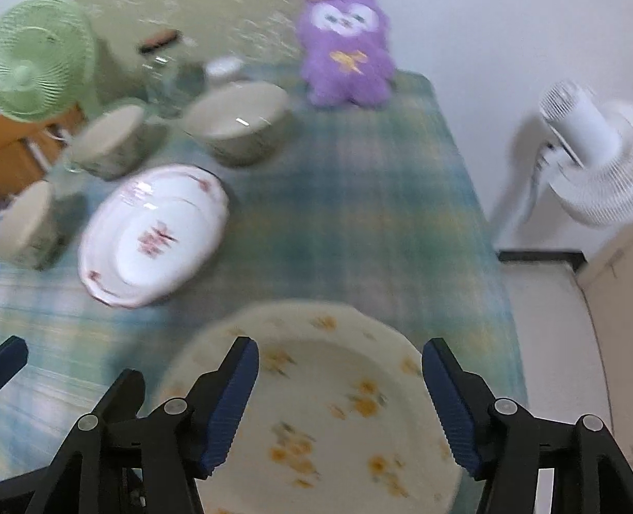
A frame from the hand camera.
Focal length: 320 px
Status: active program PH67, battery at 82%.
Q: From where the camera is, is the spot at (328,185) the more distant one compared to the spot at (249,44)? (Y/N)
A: N
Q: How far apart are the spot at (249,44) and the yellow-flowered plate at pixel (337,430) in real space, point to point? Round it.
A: 60 centimetres
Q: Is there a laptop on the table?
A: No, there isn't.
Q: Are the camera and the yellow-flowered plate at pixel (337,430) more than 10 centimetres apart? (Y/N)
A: Y
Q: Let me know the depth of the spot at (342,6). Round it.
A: 37 centimetres
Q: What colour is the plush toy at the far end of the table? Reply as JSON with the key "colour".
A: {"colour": "purple"}
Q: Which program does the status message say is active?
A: Program PH67
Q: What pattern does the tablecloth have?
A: The tablecloth has a plaid pattern.
